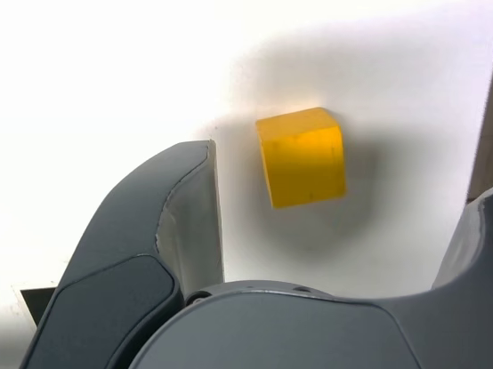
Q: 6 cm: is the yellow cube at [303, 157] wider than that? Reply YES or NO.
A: NO
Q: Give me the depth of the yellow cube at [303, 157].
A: 17.8 cm from the camera.
